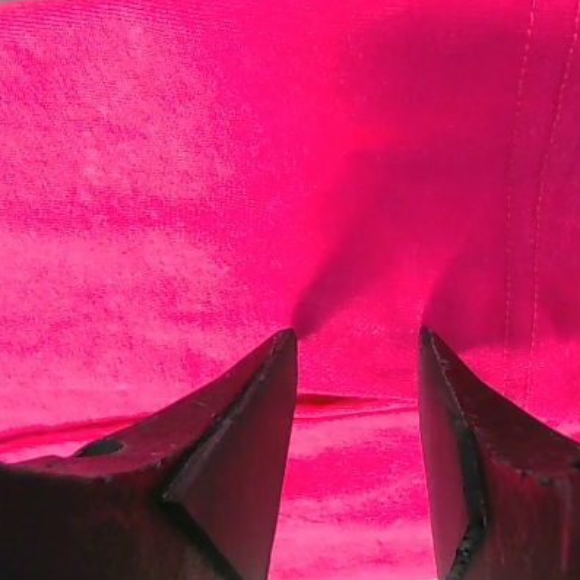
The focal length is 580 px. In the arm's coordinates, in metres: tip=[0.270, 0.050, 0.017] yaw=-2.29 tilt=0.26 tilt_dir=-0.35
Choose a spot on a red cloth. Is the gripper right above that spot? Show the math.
Red cloth: at (151, 178)
Where the gripper would land: (358, 327)
Error right in the picture: about -0.047 m
Error up in the picture: about 0.043 m
Picture right, in the arm's axes = (cos(yaw), sin(yaw)) = (cos(-2.29), sin(-2.29)) = (-0.659, -0.752)
Picture up, in the arm's axes = (-sin(yaw), cos(yaw)) = (0.752, -0.659)
Move = error right * picture right + error up * picture up = -0.047 * (-0.659, -0.752) + 0.043 * (0.752, -0.659) = (0.063, 0.007) m
Target = tip + move = (0.270, 0.050) + (0.063, 0.007) = (0.333, 0.057) m
Length of the move = sqrt(0.063^2 + 0.007^2) = 0.063 m
Lined up (within 0.02 m)? 0.063 >= 0.02, so no
